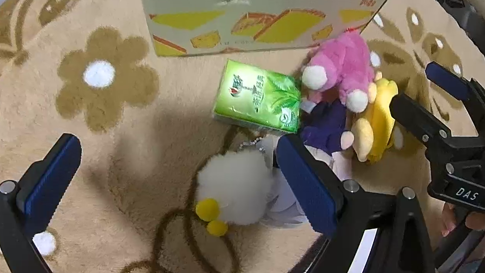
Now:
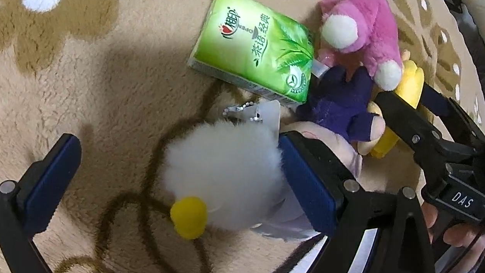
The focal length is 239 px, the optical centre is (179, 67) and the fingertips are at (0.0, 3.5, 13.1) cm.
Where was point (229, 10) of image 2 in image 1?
[235, 76]
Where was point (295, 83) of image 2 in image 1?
[287, 120]
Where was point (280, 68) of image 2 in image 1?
[274, 111]
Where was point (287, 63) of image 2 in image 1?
[279, 107]
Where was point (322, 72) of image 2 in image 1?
[311, 107]
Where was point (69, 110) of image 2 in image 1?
[133, 155]
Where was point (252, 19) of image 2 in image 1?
[251, 80]
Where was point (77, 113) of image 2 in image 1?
[139, 157]
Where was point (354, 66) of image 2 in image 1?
[332, 99]
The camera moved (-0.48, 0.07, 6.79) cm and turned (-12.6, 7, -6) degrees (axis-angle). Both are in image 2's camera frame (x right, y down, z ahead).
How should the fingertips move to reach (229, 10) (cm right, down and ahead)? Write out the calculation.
In image 1: (235, 76)
Lens distortion: small
Corrected for the turn = (235, 76) rotated by (12.6, -7, 6) degrees = (207, 28)
Shift in x = 207 - 229 = -22 px
Pixels from centre = 207 - 179 = 28 px
Depth = (focal length * move right - pixels from centre * move ahead) / shift = (239 * (-0.48) - 28 * 6.79) / (-22) = (-114.72 - 190.12) / (-22) = -304.84 / (-22) = 13.9 cm
Right of the camera: about 3.1 cm
Down from the camera: about -3.5 cm
Offset = (right, down, depth) - fingertips = (3.1, -3.5, 13.9) - (0.0, 3.5, 13.1) = (3.1, -7.0, 0.8) cm
Between the fingers? no
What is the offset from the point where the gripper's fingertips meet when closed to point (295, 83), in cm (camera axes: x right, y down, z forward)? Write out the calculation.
In image 1: (287, 120)
Lens distortion: significant, but it mostly cancels in the depth
Corrected for the turn = (287, 120) rotated by (12.6, -7, 6) degrees = (248, 74)
Shift in x = 248 - 295 = -47 px
Pixels from centre = 248 - 179 = 69 px
Depth = (focal length * move right - pixels from centre * move ahead) / shift = (239 * (-0.48) - 69 * 6.79) / (-47) = (-114.72 - 468.51) / (-47) = -583.23 / (-47) = 12.4 cm
Right of the camera: about 6.6 cm
Down from the camera: about 0.9 cm
Offset = (right, down, depth) - fingertips = (6.6, 0.9, 12.4) - (0.0, 3.5, 13.1) = (6.6, -2.6, -0.7) cm
Between the fingers? no
